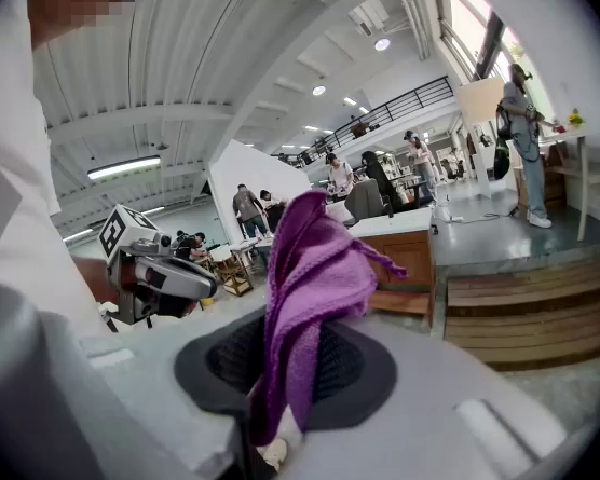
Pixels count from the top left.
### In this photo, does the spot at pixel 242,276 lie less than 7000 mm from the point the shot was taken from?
yes

